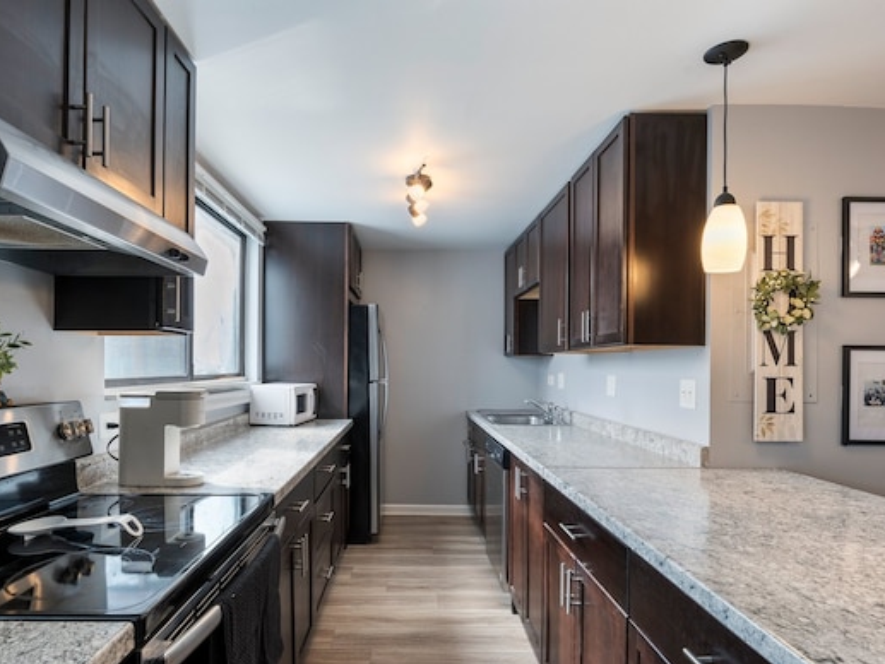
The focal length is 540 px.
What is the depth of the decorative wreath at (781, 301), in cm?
193.8
